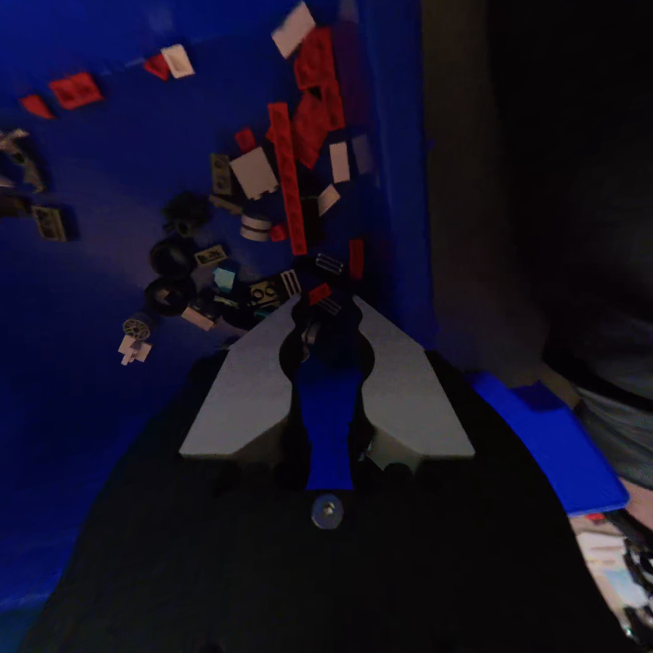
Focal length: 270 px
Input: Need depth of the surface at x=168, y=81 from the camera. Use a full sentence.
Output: The estimated depth of the surface at x=168, y=81 from the camera is 11.2 cm.
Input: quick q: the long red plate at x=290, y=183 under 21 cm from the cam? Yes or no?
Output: yes
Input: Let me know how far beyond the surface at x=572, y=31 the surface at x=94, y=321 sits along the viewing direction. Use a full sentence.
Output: Relative to the surface at x=572, y=31, the surface at x=94, y=321 is further back by 8.8 cm.
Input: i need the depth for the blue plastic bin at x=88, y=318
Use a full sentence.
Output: Along the camera's viewing axis, the blue plastic bin at x=88, y=318 is 16.5 cm out.
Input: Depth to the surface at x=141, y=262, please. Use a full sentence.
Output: The image puts the surface at x=141, y=262 at a depth of 15.0 cm.
